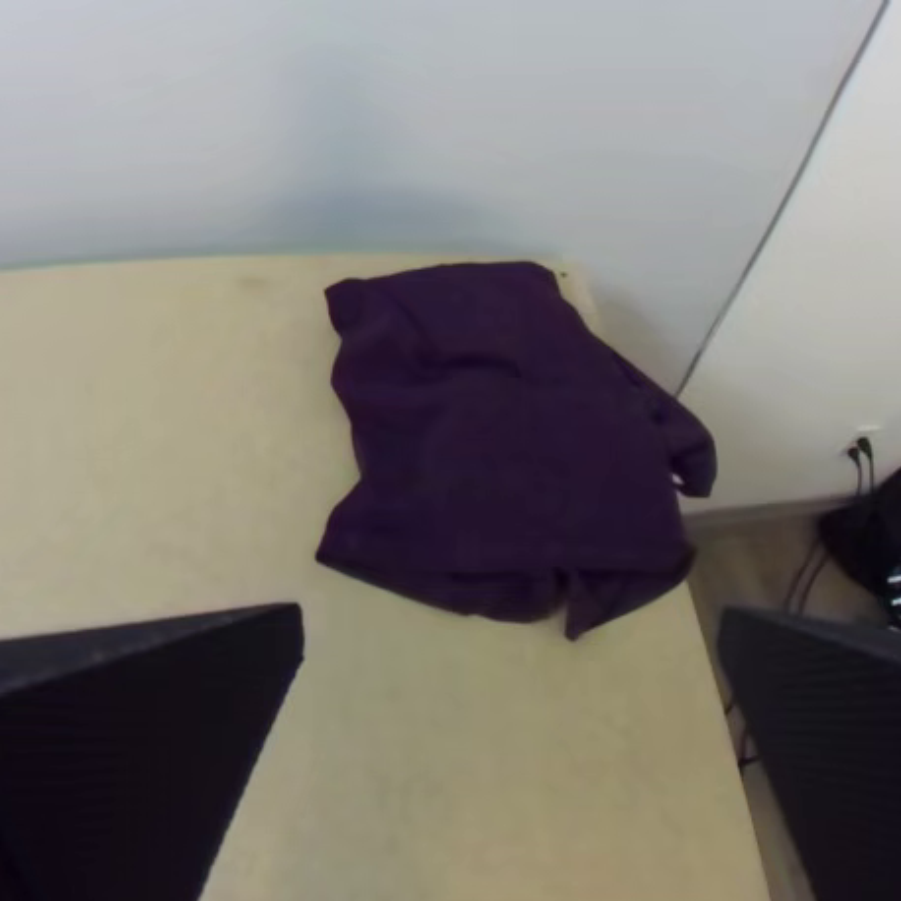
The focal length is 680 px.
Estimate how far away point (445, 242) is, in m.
0.702
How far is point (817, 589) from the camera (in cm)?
154.1
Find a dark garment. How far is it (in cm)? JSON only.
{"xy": [526, 443], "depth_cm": 45.5}
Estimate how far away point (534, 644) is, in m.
0.422
